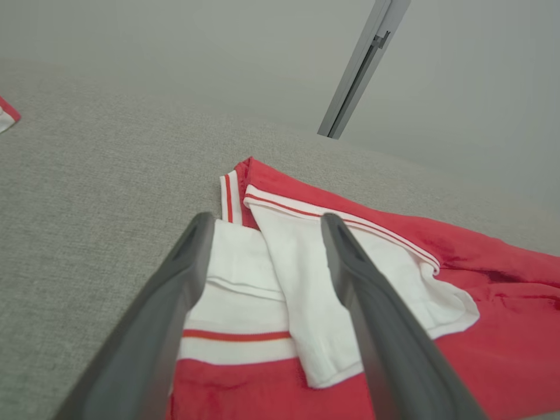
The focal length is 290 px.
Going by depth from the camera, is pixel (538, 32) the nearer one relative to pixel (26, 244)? No
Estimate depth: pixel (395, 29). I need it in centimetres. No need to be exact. About 58 cm
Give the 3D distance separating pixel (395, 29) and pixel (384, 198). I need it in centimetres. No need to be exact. About 48 cm
